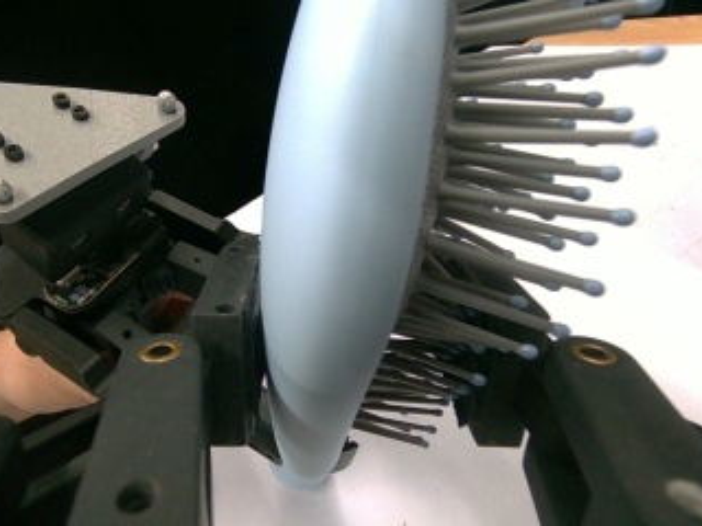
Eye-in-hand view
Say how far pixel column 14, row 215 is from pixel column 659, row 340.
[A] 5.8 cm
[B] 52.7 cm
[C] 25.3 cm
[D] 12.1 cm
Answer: C
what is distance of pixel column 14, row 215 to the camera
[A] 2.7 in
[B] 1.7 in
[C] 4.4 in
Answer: C
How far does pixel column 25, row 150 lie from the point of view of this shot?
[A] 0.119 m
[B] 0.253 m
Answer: A
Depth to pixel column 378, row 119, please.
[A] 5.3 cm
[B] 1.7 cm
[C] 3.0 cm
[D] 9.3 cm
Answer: A
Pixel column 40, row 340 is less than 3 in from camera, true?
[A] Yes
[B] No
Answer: B
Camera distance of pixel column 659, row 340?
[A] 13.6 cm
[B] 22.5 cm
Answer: B
